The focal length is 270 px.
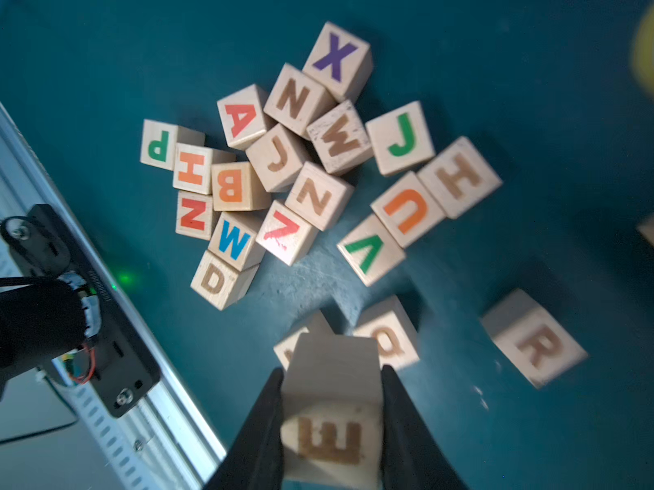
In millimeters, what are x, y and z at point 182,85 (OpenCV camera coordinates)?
(-114, -117, 212)

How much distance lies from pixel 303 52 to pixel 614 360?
0.261 m

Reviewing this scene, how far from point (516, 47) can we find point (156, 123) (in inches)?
9.11

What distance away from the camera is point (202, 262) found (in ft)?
0.625

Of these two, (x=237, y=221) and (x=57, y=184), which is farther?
(x=57, y=184)

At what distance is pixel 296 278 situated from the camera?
0.206 m

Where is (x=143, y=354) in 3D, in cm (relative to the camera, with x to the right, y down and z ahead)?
(-16.6, 9.2, 24.8)

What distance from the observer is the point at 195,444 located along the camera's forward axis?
24.8cm

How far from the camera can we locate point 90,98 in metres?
0.236

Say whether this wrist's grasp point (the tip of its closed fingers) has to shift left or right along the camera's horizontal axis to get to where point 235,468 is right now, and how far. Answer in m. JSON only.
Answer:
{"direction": "left", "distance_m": 0.019}

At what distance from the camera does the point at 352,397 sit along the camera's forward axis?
0.252 feet

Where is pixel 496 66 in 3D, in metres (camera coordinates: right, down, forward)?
(0.099, -0.097, 0.158)

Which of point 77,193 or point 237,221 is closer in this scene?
point 237,221

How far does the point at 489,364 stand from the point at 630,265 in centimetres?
9.2

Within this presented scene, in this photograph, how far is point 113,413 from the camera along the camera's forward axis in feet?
0.846

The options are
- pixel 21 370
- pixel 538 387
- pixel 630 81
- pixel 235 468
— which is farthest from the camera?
pixel 21 370

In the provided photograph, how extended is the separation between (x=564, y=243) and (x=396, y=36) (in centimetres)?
15.4

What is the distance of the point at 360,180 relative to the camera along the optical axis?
185 millimetres

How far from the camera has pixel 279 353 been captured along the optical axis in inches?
7.21

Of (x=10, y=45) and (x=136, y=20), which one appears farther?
(x=10, y=45)

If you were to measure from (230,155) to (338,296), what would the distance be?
4.90 inches

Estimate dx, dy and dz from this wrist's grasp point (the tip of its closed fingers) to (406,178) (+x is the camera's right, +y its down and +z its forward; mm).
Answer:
(44, -82, 54)

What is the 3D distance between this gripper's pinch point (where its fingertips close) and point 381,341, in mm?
77

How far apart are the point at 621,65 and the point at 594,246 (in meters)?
0.090

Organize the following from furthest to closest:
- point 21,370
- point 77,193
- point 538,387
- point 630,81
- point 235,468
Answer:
point 77,193 > point 21,370 > point 538,387 > point 630,81 > point 235,468

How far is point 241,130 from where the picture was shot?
172 mm

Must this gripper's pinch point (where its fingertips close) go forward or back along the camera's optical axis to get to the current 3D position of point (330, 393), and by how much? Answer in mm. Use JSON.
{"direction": "back", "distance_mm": 19}
